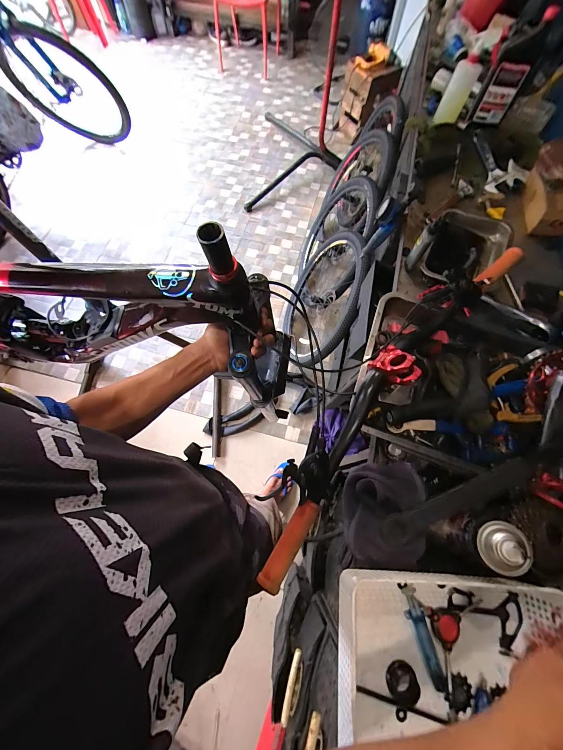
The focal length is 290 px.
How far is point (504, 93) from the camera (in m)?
0.881
